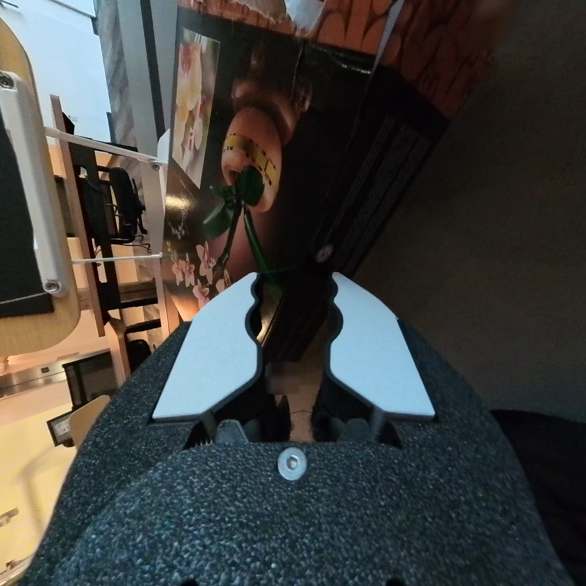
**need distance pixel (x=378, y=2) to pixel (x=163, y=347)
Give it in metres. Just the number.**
0.125

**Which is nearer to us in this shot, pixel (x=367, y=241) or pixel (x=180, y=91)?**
pixel (x=367, y=241)

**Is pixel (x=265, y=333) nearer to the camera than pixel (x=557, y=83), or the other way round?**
pixel (x=557, y=83)

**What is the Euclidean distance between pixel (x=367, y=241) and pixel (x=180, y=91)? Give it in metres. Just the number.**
0.179

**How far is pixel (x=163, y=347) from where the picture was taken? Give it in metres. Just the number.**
0.083

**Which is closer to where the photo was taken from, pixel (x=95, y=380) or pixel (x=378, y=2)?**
pixel (x=378, y=2)

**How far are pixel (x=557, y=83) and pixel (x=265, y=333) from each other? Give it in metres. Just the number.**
0.160

